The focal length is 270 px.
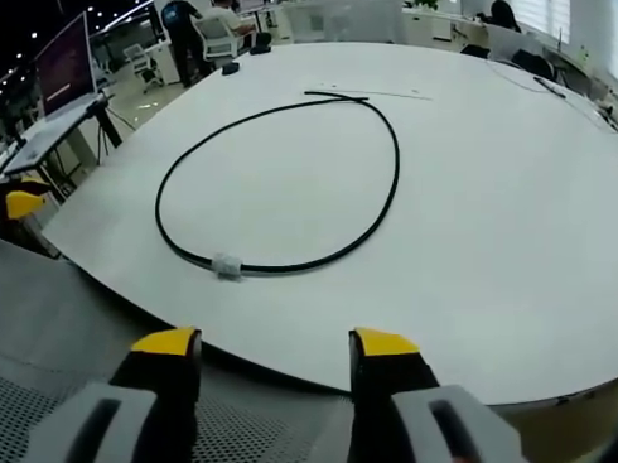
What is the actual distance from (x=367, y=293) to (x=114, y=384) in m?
0.22

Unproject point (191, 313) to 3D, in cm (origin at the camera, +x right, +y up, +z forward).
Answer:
(-12.0, -8.7, 24.7)

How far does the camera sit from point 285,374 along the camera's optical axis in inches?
8.09

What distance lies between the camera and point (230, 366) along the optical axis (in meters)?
0.23

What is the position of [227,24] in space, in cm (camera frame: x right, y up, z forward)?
(-73.2, 200.9, 192.0)

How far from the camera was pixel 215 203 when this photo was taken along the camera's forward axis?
347 millimetres

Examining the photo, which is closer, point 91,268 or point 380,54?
point 91,268

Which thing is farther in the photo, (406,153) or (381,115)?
(381,115)

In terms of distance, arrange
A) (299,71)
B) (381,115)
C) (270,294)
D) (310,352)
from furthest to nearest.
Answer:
(299,71) > (381,115) > (270,294) > (310,352)

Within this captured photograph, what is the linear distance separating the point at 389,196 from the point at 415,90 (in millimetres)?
384

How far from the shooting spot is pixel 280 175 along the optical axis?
37.0cm

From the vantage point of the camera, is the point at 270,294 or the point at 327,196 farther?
the point at 327,196

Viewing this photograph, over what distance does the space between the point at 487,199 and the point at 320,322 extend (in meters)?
0.27

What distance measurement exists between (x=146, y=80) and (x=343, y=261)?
4978 mm

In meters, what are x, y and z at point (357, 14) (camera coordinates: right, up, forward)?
(0.287, 1.088, 1.007)

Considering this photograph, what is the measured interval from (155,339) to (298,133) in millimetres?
415

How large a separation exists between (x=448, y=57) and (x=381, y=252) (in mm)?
919

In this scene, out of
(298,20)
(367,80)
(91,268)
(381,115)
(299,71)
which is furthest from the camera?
(298,20)

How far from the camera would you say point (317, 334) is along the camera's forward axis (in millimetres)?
226

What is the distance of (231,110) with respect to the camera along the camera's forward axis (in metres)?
0.55

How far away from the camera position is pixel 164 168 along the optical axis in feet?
1.41

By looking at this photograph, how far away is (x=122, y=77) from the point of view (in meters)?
3.84

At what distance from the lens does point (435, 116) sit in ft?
1.45
